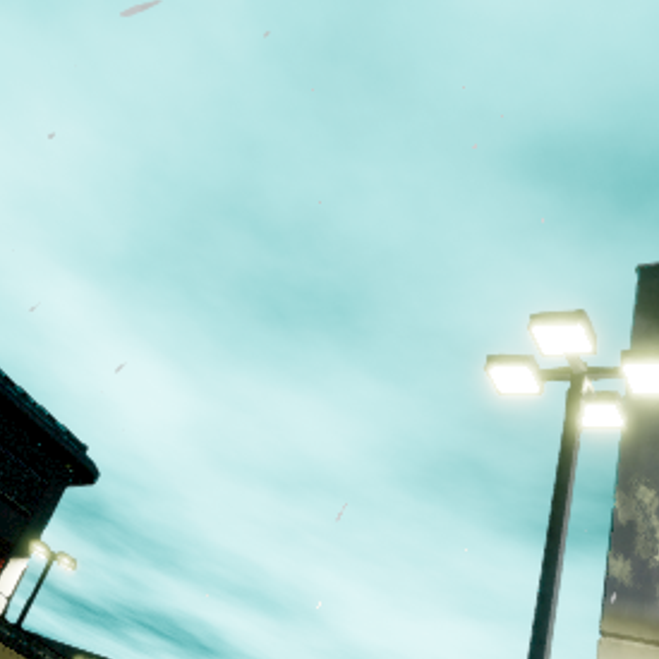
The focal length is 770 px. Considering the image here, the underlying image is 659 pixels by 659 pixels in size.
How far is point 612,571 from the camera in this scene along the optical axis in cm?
1316

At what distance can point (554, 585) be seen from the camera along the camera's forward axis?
974cm

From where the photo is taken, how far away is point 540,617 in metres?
9.56

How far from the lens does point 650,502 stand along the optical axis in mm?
13637

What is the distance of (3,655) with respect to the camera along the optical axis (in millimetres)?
7967

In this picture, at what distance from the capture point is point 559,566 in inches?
391

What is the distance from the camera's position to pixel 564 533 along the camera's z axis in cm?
1017
